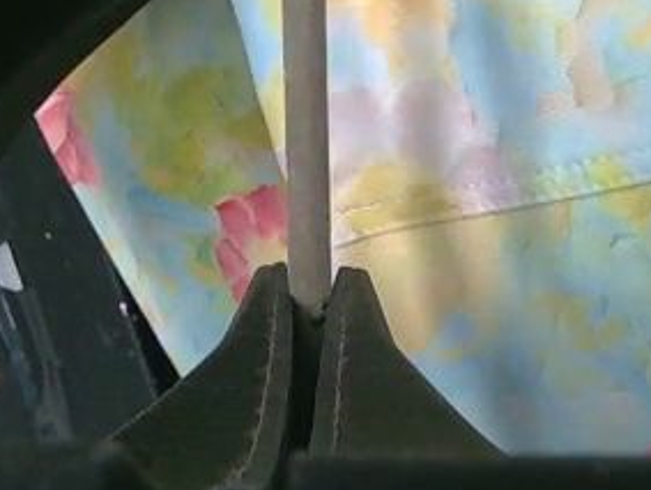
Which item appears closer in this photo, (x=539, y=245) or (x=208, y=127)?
(x=539, y=245)

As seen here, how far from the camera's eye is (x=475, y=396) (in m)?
0.170

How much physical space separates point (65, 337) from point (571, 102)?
21.7 centimetres

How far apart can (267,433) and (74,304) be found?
0.237 meters

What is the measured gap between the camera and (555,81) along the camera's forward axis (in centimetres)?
15.0

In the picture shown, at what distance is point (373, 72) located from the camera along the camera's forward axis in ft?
0.547

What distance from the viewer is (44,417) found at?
33.0 cm

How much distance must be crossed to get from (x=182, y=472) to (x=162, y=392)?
0.756ft

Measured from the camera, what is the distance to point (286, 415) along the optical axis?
8.9cm

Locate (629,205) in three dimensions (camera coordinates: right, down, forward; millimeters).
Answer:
(49, -6, 145)

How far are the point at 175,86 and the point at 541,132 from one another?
112mm

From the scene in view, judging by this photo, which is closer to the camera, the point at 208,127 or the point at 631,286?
the point at 631,286

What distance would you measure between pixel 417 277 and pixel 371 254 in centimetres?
1.0

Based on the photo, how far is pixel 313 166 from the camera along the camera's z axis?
0.419 ft

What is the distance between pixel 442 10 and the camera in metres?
0.159

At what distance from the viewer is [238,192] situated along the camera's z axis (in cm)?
23.9

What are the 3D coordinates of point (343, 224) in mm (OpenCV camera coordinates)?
(4, -4, 171)

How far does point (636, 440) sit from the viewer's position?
151 millimetres

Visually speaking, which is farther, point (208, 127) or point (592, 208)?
point (208, 127)

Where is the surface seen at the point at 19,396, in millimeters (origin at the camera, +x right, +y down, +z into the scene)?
(-109, 54, 331)

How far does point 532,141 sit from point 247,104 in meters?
0.091
